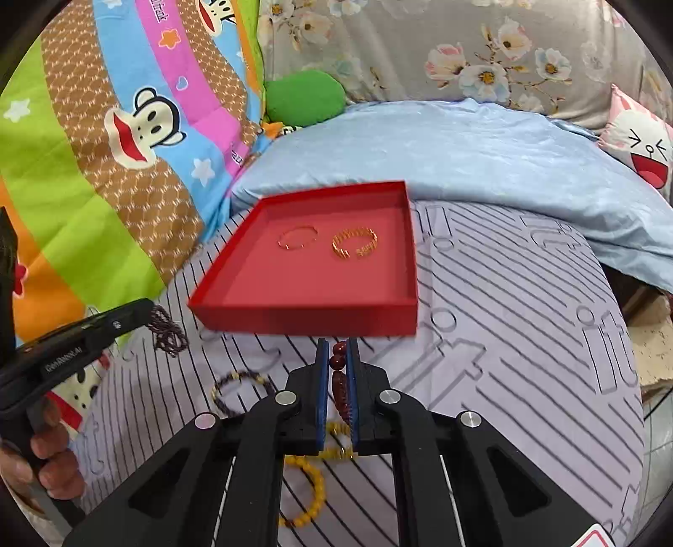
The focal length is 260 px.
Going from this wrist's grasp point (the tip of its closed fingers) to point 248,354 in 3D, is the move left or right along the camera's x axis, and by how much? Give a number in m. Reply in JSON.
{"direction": "left", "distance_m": 0.093}

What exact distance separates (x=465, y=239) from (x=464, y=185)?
0.385 ft

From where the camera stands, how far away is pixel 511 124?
612 millimetres

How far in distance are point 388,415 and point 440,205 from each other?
37.4 cm

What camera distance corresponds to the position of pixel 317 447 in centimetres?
6.0

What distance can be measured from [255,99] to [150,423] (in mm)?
875

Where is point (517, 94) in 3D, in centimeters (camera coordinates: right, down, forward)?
(74.5, -77.9, 66.3)

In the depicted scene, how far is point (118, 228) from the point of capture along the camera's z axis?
0.317m

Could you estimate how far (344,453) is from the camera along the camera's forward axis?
0.169 metres

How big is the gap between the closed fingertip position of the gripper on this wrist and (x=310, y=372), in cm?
4.3

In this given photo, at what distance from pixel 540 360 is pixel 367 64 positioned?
1.161 metres

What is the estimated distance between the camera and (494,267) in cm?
26.6

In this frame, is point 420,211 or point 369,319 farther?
point 420,211

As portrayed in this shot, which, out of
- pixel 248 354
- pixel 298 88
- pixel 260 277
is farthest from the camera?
pixel 298 88

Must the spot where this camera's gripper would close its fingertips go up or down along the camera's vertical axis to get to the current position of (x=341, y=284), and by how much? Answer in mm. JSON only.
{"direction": "up", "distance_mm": 35}

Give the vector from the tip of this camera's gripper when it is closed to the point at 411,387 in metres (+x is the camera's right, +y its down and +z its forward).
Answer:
(0.060, 0.050, 0.068)

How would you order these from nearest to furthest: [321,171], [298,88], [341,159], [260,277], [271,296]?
[271,296] < [260,277] < [321,171] < [341,159] < [298,88]

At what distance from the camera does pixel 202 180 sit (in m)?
0.452

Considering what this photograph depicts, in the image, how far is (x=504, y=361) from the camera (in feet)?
0.619

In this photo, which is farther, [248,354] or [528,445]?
[248,354]

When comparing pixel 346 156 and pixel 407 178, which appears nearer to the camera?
pixel 407 178

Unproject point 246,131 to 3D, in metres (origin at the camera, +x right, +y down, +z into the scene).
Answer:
(-0.256, -0.428, 0.613)

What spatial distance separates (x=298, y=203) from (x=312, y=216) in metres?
0.033

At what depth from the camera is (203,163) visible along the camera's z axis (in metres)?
0.453

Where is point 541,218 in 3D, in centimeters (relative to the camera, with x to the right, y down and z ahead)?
(32.5, -10.4, 31.4)

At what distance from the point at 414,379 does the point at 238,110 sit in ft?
2.383

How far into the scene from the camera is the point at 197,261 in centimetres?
40.7
